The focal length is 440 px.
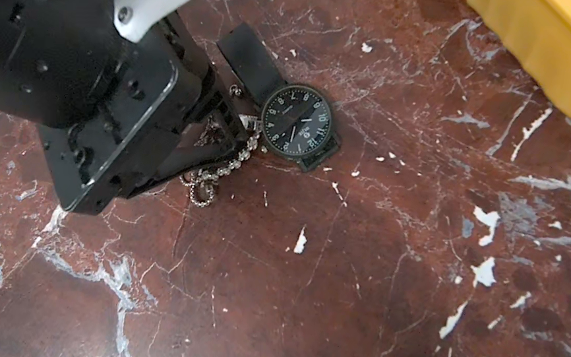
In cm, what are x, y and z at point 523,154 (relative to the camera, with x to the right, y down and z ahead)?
(11.3, -1.2, 23.4)

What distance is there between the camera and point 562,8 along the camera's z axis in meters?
0.18

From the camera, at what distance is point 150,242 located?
0.24 metres

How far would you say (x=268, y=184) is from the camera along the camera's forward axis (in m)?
0.24

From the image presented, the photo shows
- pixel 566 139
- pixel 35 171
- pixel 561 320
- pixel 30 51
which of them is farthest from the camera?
pixel 35 171

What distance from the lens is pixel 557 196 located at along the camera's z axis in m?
0.23

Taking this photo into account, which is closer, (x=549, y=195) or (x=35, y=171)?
(x=549, y=195)

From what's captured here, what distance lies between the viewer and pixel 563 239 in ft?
0.72

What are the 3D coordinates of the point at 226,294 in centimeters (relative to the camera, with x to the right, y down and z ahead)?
(-3.2, 5.4, 22.8)

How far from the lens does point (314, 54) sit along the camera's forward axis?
268 millimetres

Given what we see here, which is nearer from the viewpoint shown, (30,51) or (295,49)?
(30,51)

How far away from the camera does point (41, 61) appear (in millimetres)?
127

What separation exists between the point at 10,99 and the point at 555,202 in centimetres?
23.2

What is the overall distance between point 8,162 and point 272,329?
0.20 meters

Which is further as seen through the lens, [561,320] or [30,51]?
[561,320]

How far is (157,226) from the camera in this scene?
245mm

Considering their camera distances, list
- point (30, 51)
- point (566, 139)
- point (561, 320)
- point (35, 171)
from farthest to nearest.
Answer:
point (35, 171), point (566, 139), point (561, 320), point (30, 51)

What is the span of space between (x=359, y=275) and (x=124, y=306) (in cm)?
12.2

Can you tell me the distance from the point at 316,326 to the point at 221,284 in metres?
0.05

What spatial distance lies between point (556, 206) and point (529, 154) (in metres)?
0.03

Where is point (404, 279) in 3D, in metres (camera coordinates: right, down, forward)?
(0.054, 0.043, 0.221)

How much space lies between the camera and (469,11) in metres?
0.26

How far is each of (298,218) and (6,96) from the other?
149mm
